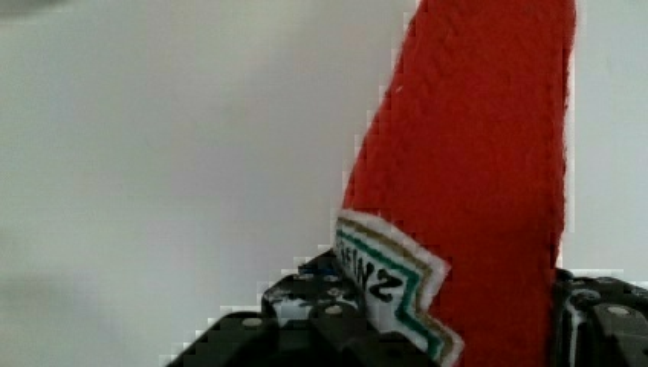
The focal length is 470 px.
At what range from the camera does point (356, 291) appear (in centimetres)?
12.2

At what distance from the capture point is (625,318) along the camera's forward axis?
11.2 centimetres

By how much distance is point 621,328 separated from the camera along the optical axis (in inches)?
4.28

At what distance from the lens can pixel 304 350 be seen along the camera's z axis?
0.336 ft

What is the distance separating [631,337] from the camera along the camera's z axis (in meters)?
0.103

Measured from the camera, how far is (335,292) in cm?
12.0

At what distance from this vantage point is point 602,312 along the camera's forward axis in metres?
0.117
